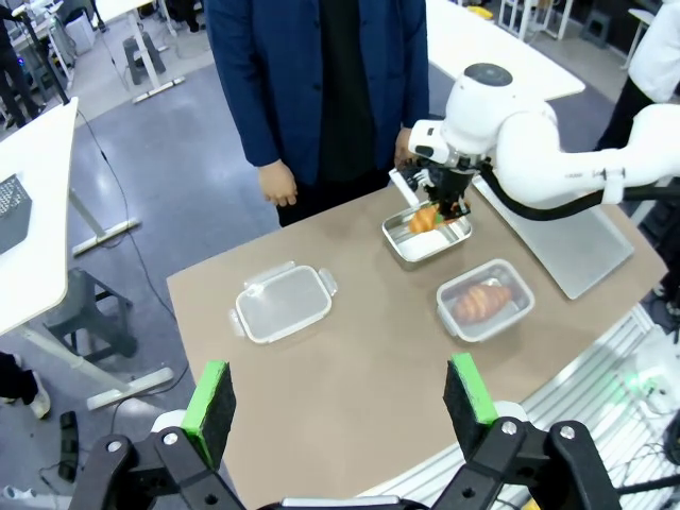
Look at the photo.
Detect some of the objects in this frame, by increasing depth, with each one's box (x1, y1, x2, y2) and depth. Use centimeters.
1. clear plastic container: [437, 259, 536, 342], 76.2 cm
2. white table: [361, 305, 678, 510], 78.4 cm
3. clear plastic container: [231, 261, 337, 344], 79.5 cm
4. metal container: [382, 209, 473, 271], 86.3 cm
5. white table: [0, 98, 173, 409], 87.4 cm
6. gray stool: [44, 269, 137, 362], 133.9 cm
7. white table: [426, 0, 584, 100], 144.5 cm
8. gray stool: [123, 32, 166, 85], 298.4 cm
9. white table: [541, 0, 574, 40], 308.1 cm
10. gray stool: [580, 8, 611, 48], 330.9 cm

